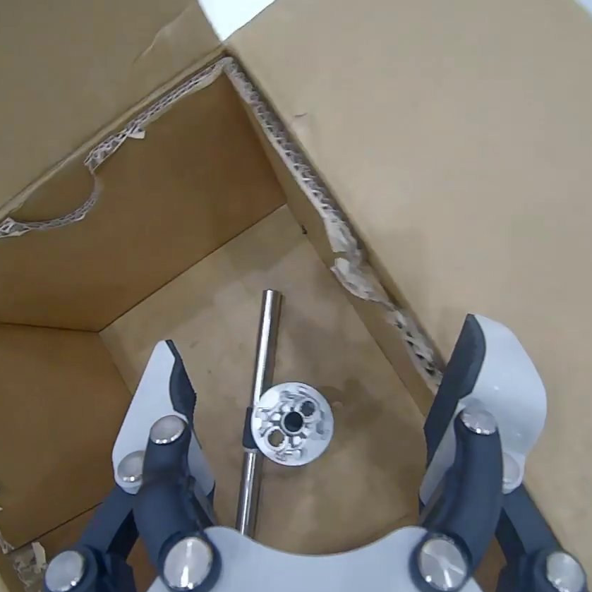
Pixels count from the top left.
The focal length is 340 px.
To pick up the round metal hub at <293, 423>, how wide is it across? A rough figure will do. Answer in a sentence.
That'd be about 0.06 m.

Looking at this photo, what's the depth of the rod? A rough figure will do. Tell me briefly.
0.29 m from the camera.

